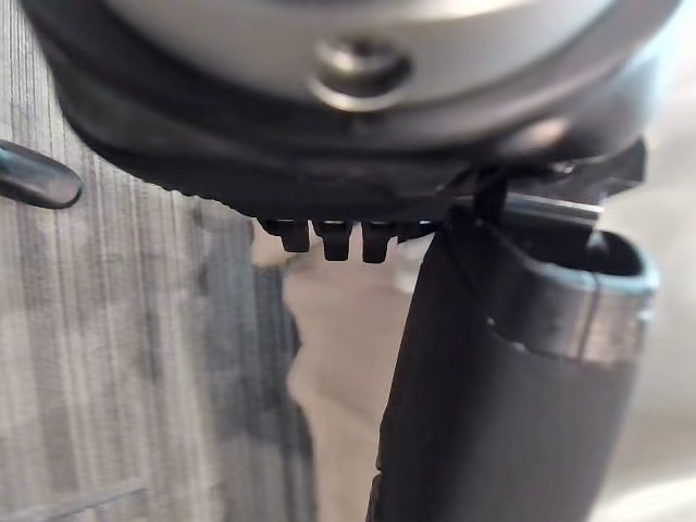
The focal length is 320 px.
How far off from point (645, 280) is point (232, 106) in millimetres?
65

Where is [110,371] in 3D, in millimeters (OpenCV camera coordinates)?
(-401, 145, 518)

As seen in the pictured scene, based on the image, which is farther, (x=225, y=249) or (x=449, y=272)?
(x=225, y=249)

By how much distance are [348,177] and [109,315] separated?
60.2 cm

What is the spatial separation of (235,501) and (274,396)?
0.220 metres

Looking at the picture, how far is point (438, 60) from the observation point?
0.147ft

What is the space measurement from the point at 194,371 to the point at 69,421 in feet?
0.596

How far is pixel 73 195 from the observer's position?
473 mm

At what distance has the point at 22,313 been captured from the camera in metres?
0.456

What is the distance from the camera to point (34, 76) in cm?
43.6

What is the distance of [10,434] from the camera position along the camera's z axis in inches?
18.09

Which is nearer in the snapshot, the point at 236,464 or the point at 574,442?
the point at 574,442

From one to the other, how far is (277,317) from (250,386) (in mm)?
145

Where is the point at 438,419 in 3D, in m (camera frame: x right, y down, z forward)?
(0.014, 0.025, 0.059)

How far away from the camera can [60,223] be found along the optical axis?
469 mm

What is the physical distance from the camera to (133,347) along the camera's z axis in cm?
53.1

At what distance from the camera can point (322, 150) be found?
5.5 cm

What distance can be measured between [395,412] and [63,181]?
61.3 centimetres

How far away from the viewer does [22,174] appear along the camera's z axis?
43.7 cm

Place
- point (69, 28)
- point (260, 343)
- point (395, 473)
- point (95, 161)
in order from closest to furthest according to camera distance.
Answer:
point (69, 28) → point (395, 473) → point (95, 161) → point (260, 343)

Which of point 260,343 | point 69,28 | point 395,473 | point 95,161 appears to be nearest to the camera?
point 69,28

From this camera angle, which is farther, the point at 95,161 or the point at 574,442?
the point at 95,161

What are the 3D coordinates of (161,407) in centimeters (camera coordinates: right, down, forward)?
(-34.7, 22.0, 56.4)
